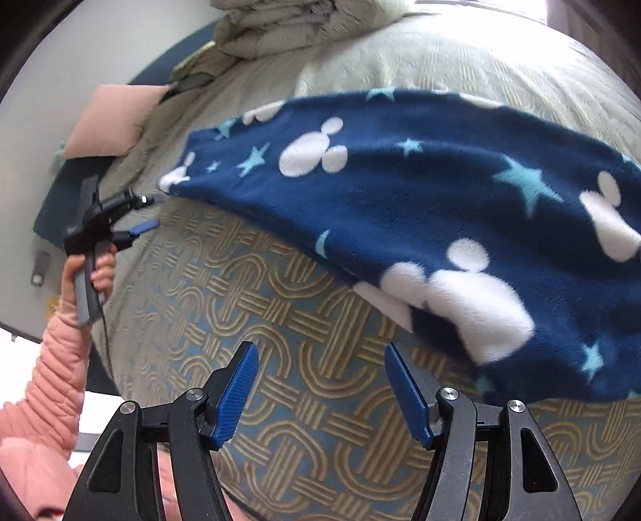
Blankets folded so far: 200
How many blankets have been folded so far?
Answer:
200 blankets
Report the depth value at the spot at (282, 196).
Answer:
It's about 8.9 inches away.
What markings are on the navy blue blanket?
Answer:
White paw-like shapes and light blue stars
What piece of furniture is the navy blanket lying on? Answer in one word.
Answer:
Bed
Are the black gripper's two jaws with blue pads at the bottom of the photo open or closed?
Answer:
The two jaws are open, with a wide gap between them.
